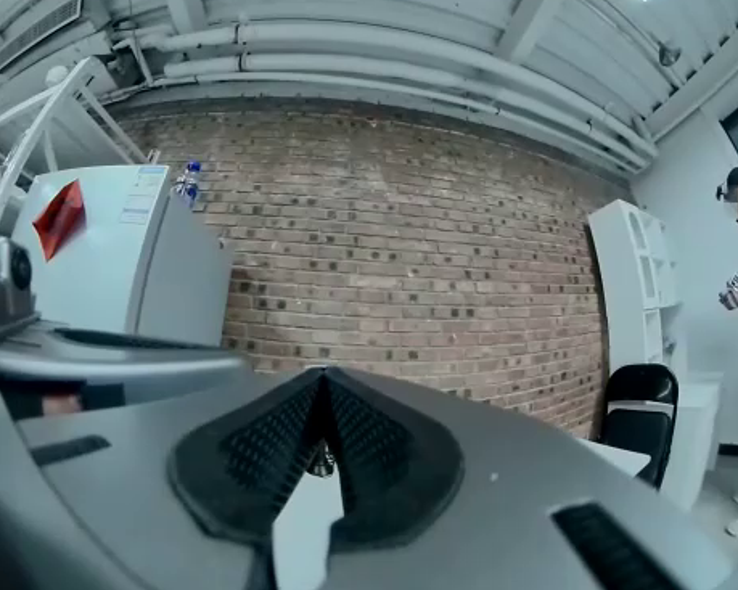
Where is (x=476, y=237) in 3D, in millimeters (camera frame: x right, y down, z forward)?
(538, -270, 1147)

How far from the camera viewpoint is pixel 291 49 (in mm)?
783

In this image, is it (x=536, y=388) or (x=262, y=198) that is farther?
(x=536, y=388)

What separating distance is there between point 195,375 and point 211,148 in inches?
53.35

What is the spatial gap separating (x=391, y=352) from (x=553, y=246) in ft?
3.724

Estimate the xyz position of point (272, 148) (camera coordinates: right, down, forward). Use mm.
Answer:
(-469, -723, 995)

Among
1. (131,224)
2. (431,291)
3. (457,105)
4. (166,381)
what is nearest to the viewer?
(166,381)

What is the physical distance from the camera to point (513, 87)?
105.0 cm

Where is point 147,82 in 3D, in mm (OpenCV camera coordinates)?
(-1243, -1177, 684)

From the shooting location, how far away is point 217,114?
95.6cm

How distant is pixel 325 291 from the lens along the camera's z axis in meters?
0.962

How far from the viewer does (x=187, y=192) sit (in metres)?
0.537

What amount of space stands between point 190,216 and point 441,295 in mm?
975

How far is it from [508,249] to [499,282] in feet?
0.629

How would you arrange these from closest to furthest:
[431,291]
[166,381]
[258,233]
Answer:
[166,381] < [258,233] < [431,291]

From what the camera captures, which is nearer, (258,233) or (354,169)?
(258,233)

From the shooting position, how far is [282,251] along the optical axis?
94.5cm

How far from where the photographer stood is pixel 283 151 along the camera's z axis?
100.5 cm

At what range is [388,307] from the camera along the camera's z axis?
39.63 inches

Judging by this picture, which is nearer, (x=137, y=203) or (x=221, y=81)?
(x=137, y=203)

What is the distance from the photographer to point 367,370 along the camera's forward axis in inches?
37.60

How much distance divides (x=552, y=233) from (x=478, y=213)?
0.543m

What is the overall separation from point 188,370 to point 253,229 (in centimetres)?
99.4
